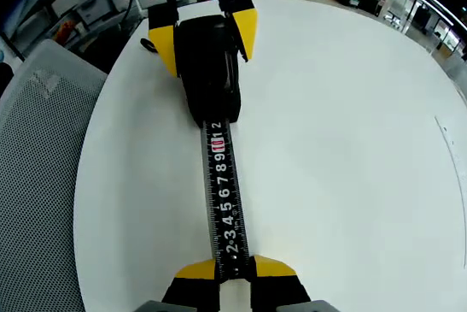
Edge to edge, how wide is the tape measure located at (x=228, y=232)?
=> It measures about 23 mm.
